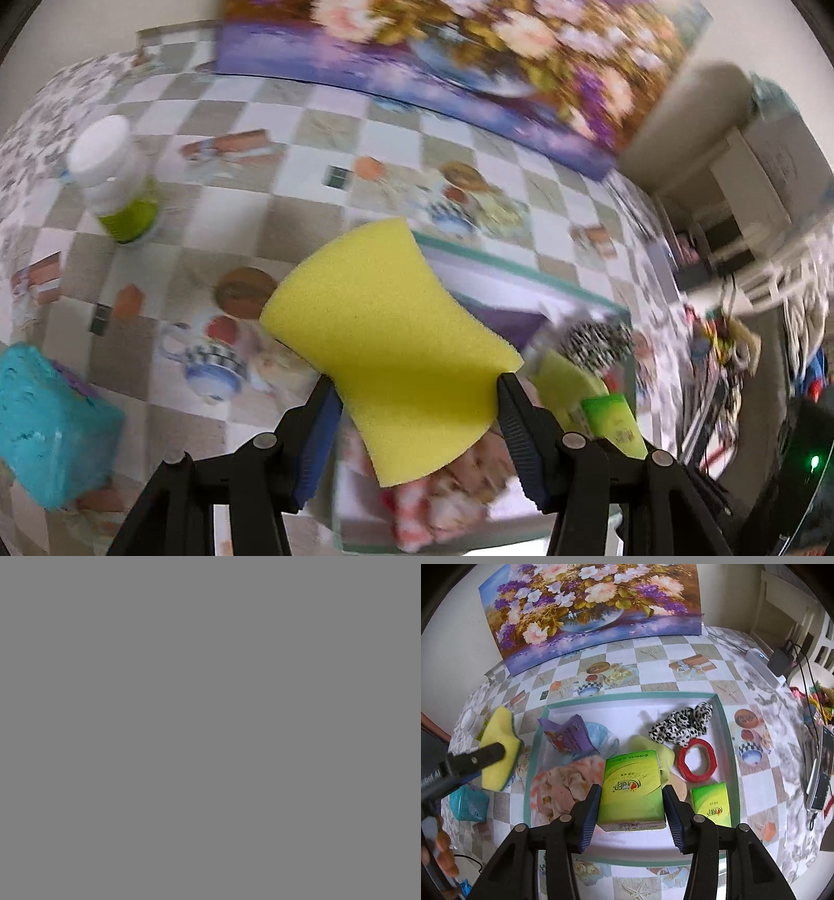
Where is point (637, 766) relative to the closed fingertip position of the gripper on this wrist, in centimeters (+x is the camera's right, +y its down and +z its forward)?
(0.5, -2.1, -0.7)

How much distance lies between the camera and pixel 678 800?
3.59 inches

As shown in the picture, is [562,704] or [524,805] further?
[562,704]

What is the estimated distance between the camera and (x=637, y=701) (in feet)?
0.798

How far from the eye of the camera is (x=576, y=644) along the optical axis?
34.1 centimetres

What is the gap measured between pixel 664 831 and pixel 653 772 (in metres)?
0.113

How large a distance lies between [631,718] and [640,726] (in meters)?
0.021

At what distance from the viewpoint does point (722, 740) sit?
20.0 cm

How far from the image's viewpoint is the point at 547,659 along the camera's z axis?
0.363 m

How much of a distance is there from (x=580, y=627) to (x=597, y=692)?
21.0 cm

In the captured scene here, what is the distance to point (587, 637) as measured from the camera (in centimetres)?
32.7

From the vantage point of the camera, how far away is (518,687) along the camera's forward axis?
0.347m

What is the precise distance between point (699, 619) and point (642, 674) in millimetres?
242

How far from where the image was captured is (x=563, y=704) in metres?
0.252

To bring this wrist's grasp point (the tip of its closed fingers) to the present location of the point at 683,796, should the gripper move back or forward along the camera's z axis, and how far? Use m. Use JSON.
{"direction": "forward", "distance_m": 0.047}

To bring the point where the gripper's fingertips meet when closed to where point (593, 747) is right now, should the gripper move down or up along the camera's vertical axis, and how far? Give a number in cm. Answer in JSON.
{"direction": "up", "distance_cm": 3.5}

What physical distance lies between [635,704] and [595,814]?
0.192 metres

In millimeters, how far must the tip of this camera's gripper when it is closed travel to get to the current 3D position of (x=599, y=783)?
47

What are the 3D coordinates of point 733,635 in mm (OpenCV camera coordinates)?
(311, -335, 314)

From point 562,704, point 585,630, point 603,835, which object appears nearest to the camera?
point 603,835

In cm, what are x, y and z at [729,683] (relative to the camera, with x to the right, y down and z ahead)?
(19.5, -12.2, 24.9)

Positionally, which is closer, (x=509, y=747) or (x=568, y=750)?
(x=509, y=747)

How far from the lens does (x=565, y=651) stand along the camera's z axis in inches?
13.87

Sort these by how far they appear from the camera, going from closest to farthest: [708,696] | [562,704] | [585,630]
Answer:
[708,696] → [562,704] → [585,630]

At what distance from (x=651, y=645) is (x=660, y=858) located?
1.330 feet

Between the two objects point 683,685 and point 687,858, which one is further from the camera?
point 683,685

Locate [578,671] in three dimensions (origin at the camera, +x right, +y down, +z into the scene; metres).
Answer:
(-0.115, -0.167, 0.315)
